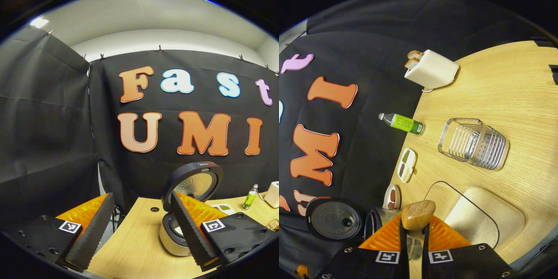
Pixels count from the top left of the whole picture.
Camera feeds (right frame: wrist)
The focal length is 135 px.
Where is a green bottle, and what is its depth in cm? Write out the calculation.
Position in the image: (403, 123)
Edges: (378, 115), (422, 130)
Apparent size = √((422 - 378)² + (130 - 115)²) = 46 px
Physical size ≈ 19.7 cm
Depth = focal length · physical size / apparent size = 135 · 19.7 / 46 = 57.8 cm
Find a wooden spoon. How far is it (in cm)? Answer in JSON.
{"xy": [417, 214], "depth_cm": 10.7}
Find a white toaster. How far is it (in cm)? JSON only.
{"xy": [432, 69], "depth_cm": 38.0}
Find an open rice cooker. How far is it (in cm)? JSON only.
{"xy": [378, 217], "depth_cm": 35.2}
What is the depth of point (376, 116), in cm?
74.5
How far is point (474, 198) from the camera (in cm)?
22.7
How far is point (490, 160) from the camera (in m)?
0.21
